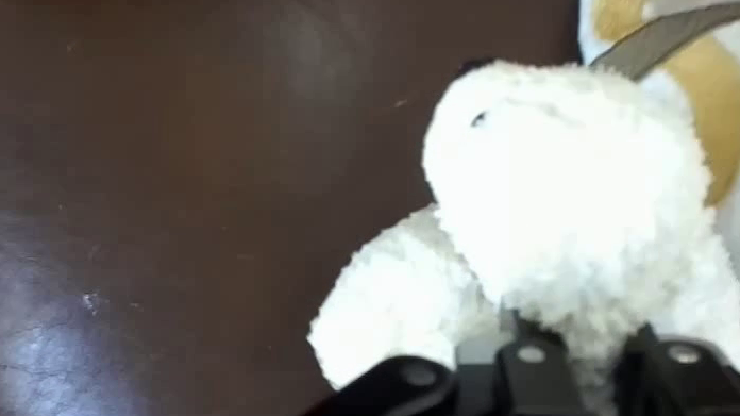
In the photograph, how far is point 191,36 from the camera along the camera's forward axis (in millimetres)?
330

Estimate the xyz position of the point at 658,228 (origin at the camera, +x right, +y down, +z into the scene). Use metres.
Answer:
(0.055, 0.004, 0.146)

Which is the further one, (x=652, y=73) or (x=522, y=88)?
(x=652, y=73)

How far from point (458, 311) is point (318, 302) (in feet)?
0.569

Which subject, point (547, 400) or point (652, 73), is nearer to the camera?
point (547, 400)

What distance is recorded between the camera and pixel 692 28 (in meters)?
0.283

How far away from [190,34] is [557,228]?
227 mm

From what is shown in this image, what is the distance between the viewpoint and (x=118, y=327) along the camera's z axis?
32.5 centimetres

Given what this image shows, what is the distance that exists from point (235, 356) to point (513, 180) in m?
0.207

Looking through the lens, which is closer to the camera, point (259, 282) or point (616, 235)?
point (616, 235)

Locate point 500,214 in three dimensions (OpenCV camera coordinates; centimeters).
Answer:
(2.5, 0.1, 14.9)

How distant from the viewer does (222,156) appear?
32.7 cm

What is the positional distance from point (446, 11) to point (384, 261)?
188 mm

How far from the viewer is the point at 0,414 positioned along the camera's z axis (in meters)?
0.331

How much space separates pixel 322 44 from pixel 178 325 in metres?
0.131

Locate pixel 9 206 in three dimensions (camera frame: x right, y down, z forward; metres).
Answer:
(-0.147, 0.000, 0.328)

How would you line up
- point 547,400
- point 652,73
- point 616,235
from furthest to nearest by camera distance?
point 652,73 > point 616,235 > point 547,400

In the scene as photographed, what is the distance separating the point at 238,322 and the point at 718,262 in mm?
215

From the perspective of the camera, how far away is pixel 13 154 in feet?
1.077

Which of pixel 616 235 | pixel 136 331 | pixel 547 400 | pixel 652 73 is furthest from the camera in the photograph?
pixel 136 331

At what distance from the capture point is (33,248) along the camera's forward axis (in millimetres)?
327

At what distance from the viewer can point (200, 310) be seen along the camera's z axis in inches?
12.82

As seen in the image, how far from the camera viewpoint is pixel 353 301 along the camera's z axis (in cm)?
17.5
